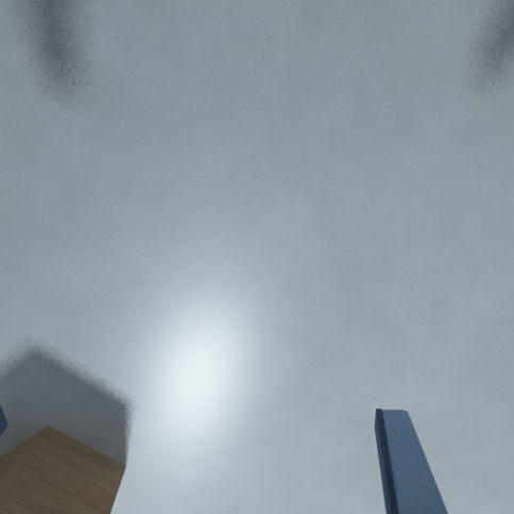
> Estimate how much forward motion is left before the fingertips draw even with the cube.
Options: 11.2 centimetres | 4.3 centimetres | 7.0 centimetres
4.3 centimetres
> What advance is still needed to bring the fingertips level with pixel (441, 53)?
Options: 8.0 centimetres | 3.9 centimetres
3.9 centimetres
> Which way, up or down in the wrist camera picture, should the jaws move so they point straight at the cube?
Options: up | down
down
